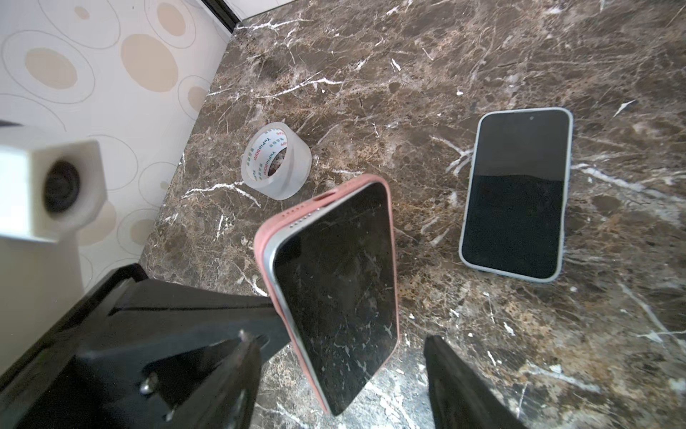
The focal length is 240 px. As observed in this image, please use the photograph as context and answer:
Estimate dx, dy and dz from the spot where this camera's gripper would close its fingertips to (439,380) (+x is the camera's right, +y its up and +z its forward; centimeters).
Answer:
(3.2, -0.2, -1.4)

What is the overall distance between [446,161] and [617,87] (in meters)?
0.149

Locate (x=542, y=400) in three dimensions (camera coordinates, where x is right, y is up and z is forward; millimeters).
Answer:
(152, -132, 181)

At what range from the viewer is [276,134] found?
362 mm

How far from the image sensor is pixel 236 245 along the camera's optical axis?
38.4cm

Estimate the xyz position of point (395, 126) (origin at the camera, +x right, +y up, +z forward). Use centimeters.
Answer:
(6.9, 10.3, 30.8)

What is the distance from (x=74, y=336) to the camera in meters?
0.096

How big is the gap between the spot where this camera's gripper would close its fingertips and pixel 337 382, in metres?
0.064

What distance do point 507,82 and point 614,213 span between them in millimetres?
153

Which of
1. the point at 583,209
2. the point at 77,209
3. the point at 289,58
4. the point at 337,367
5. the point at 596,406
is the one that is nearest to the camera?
the point at 77,209

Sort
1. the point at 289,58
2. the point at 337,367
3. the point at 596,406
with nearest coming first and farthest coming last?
1. the point at 337,367
2. the point at 596,406
3. the point at 289,58

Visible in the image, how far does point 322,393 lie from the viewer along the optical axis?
0.138 metres

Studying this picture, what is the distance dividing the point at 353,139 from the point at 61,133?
1.769 ft

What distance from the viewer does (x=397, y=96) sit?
319 mm

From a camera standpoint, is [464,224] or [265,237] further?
[464,224]

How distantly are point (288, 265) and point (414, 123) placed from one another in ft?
0.846

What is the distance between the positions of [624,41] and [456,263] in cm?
24.4

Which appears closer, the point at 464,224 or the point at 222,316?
the point at 222,316

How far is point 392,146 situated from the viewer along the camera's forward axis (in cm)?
30.2

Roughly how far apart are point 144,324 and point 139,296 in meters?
0.018

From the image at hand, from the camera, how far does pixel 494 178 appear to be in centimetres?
22.9

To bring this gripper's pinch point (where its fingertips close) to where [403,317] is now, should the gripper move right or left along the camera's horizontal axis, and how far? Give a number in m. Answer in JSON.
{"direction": "right", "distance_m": 0.062}

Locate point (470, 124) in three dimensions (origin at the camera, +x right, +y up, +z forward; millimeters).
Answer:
(142, 92, 265)

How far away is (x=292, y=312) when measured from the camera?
0.108 metres

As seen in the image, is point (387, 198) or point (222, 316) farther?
point (387, 198)

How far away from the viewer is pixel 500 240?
0.701 ft

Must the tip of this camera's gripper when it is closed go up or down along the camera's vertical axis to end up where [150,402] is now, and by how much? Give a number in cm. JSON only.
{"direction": "down", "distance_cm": 2.3}
